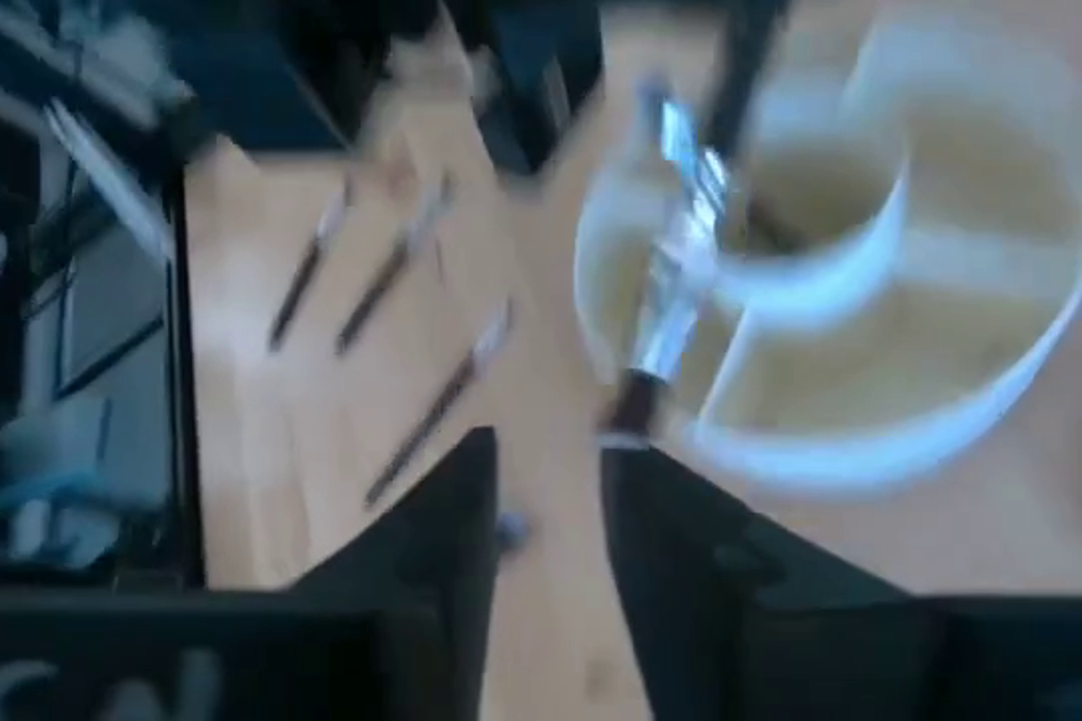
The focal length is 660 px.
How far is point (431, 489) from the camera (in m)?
0.082
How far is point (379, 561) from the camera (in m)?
0.064
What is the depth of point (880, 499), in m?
0.274
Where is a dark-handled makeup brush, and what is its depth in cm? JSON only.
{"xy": [411, 239], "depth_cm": 47.6}
